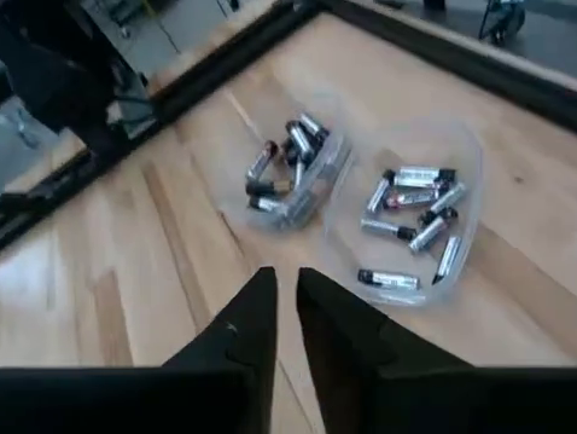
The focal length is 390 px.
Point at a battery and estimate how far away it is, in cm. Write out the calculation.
Location: (389, 279)
Endpoints: (357, 276), (419, 285)
Apparent span = √((419 - 357)² + (285 - 276)²) = 63 px
True span ≈ 4.4 cm
Depth = focal length × true span / apparent span = 390 × 4.4 / 63 = 27.2 cm
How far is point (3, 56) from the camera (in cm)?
46.2
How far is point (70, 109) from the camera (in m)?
0.520
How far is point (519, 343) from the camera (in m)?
0.234
